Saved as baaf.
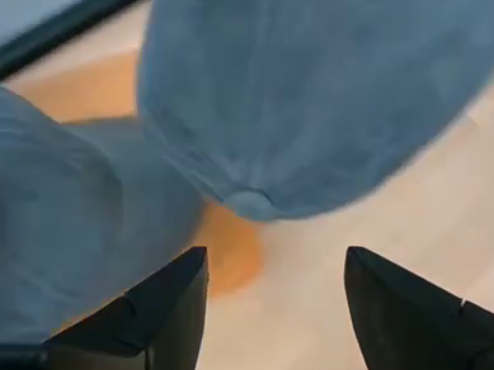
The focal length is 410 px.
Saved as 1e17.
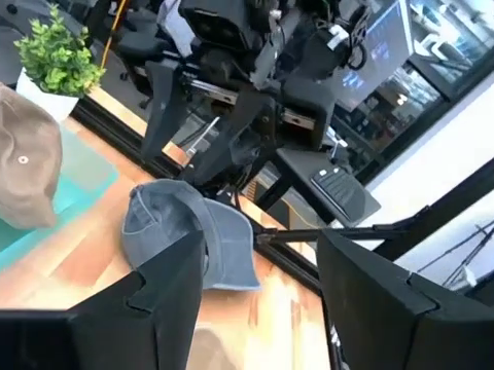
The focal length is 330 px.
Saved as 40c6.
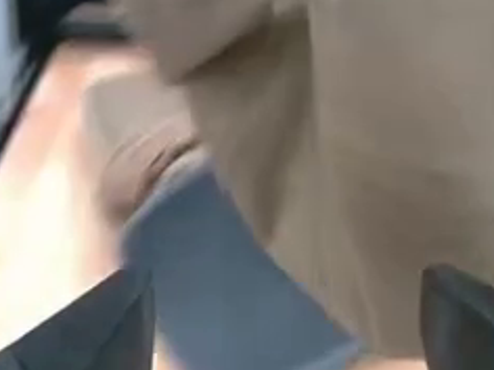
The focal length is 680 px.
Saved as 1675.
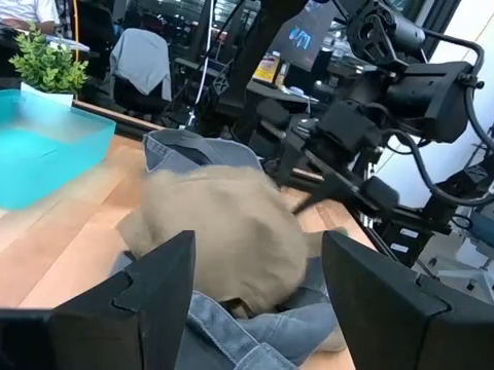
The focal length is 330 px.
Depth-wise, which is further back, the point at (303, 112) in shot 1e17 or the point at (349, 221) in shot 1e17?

the point at (349, 221) in shot 1e17

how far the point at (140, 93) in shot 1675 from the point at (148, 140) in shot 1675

3020 millimeters

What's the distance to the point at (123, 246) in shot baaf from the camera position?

272 millimeters

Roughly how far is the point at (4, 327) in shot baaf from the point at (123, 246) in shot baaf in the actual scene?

84 millimeters

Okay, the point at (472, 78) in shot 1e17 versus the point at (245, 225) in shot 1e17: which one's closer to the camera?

the point at (245, 225) in shot 1e17

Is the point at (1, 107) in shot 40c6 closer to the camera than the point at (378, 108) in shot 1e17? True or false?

true

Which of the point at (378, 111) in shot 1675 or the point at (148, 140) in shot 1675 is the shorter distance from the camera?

the point at (378, 111) in shot 1675

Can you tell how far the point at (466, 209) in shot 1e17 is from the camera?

633 millimeters

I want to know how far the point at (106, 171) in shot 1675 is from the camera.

554 millimeters

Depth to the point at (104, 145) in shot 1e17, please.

644 millimeters

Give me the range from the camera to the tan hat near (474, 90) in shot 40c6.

124 millimeters

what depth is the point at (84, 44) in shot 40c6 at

679 millimeters

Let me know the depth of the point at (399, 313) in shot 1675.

67 millimeters

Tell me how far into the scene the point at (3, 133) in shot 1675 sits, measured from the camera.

548 millimeters

